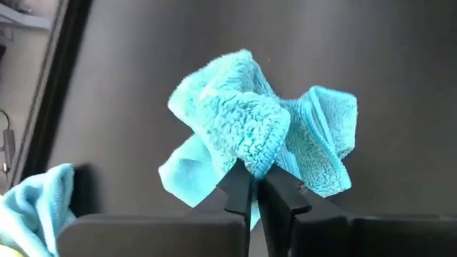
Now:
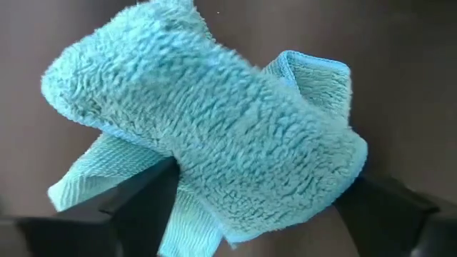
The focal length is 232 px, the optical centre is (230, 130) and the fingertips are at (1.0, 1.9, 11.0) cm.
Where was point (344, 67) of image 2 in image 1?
[353, 97]
